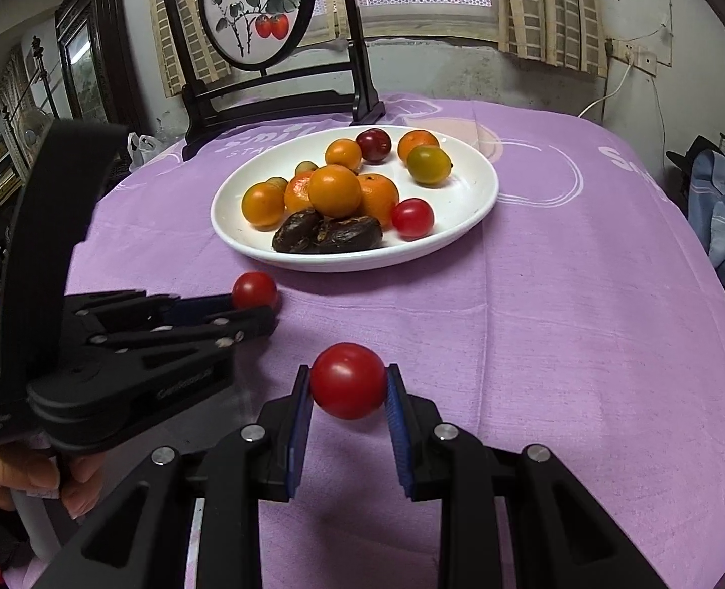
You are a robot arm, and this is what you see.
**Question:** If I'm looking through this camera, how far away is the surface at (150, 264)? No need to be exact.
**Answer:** 25 cm

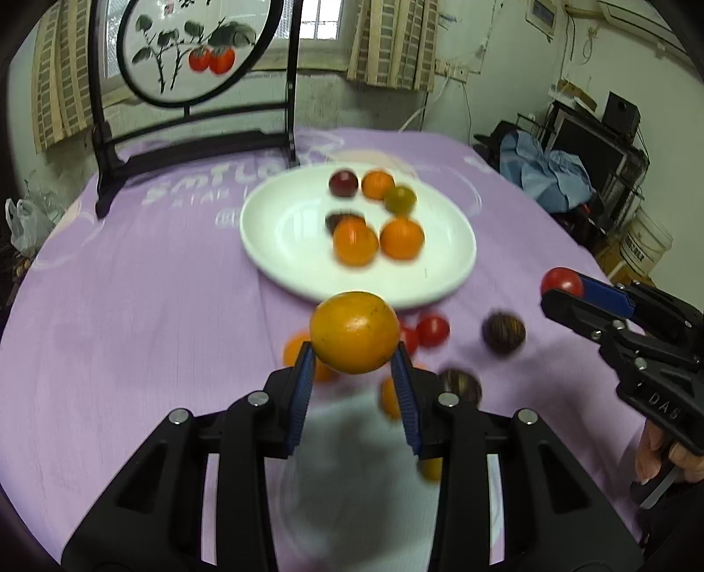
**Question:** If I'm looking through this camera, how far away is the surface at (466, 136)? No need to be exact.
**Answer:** 114 cm

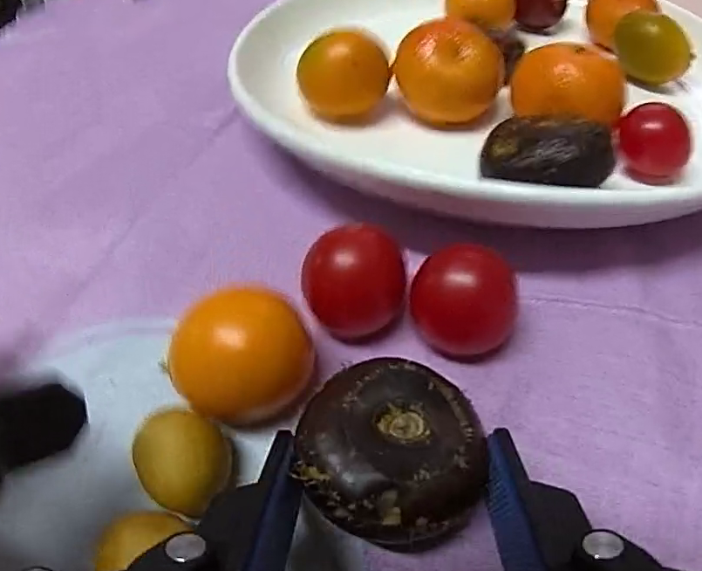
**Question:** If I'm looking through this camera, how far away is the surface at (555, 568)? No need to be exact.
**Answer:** 7 cm

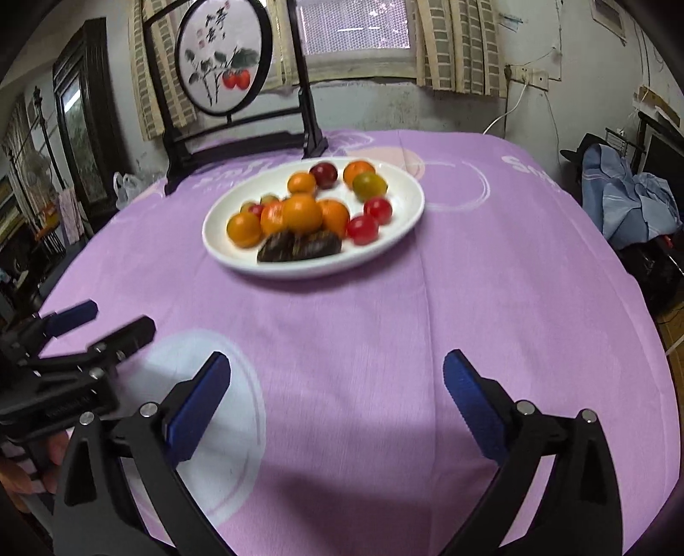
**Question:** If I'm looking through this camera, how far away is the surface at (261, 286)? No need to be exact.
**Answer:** 24 cm

